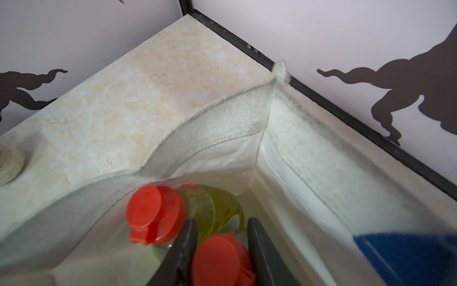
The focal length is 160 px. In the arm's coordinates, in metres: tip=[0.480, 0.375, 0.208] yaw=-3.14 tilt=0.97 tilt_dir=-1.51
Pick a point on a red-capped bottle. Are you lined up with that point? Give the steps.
Red-capped bottle: pixel (220, 260)
Where the gripper would land if lowered straight down: (223, 229)
Error right in the picture ≈ 0.001 m
Error up in the picture ≈ -0.011 m
Picture right, in the arm's axes = (cos(yaw), sin(yaw)) = (cos(-3.14), sin(-3.14)) = (-1.000, -0.002)
Picture up, in the arm's axes = (-sin(yaw), cos(yaw)) = (0.002, -1.000)
Move = error right × picture right + error up × picture up = 0.001 × (-1.000, -0.002) + (-0.011) × (0.002, -1.000) = (-0.001, 0.011) m
New position = tip + move = (0.480, 0.375) + (-0.001, 0.011) = (0.479, 0.386) m
Length of the move = √((-0.001)² + 0.011²) = 0.011 m
Lined up (within 0.02 m)? 0.011 < 0.02, so yes
